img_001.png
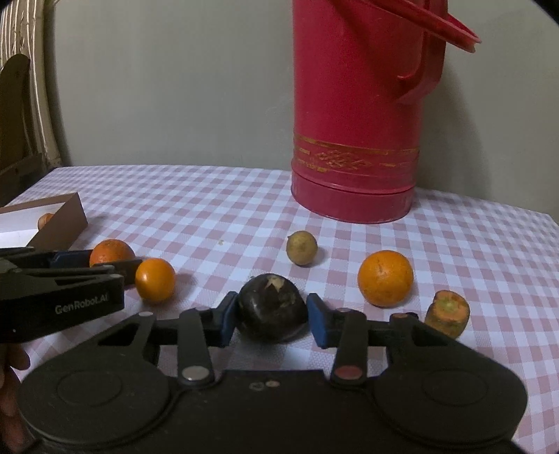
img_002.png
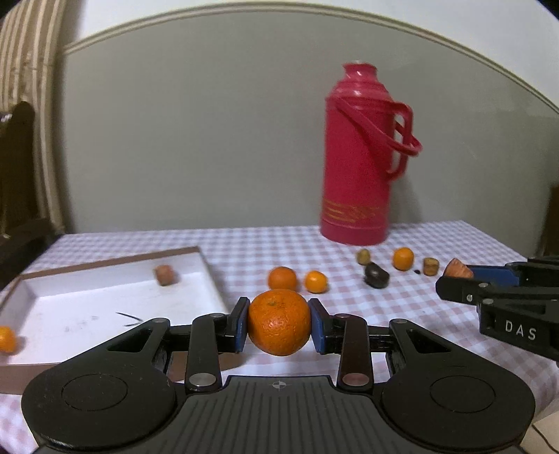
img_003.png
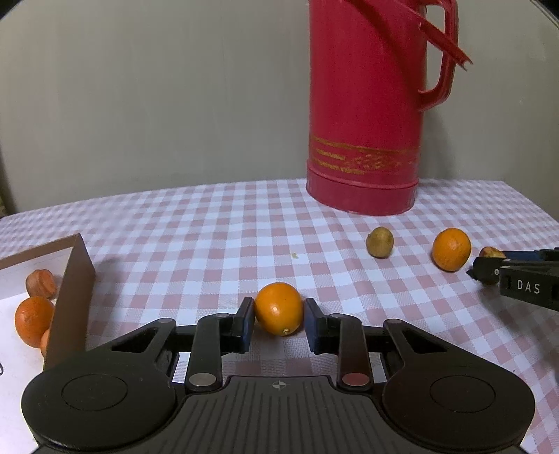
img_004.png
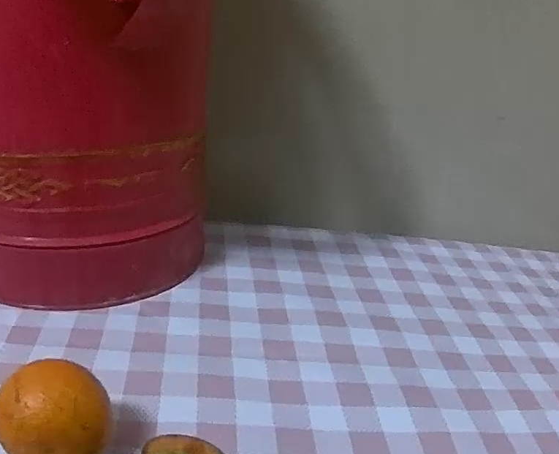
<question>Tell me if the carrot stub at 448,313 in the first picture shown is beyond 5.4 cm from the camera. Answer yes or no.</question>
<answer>Yes</answer>
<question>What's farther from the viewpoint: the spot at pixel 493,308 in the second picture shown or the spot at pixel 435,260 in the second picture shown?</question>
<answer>The spot at pixel 435,260 in the second picture shown</answer>
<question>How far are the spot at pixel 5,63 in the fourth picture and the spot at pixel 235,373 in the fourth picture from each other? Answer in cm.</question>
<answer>Approximately 17.0 cm</answer>
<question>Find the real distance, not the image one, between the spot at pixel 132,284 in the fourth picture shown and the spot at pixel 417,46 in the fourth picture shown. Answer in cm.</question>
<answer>Approximately 26.6 cm</answer>
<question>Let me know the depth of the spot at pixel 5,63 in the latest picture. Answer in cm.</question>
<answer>Approximately 21.1 cm</answer>
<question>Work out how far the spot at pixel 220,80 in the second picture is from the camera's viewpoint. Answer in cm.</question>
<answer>Approximately 50.3 cm</answer>
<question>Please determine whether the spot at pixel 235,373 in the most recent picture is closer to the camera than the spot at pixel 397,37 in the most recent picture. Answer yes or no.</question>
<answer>Yes</answer>
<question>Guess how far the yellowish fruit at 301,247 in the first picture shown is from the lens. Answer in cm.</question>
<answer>Approximately 19.4 cm</answer>
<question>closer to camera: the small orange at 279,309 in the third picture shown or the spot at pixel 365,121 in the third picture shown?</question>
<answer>The small orange at 279,309 in the third picture shown</answer>
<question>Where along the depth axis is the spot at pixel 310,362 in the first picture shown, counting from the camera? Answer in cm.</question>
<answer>Approximately 13.9 cm</answer>
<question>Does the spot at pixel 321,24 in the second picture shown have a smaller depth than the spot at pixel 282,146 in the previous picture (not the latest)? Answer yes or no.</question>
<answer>No</answer>
